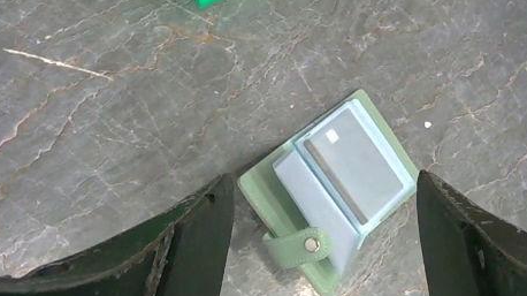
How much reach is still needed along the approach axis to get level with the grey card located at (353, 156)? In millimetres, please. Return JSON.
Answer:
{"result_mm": 147}
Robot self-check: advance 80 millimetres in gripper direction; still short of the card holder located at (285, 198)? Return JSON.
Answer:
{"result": true}
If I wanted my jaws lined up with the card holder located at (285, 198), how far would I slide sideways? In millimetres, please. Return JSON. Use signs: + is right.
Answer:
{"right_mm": -31}
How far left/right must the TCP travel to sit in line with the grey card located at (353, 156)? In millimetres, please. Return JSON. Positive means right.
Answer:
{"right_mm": 22}
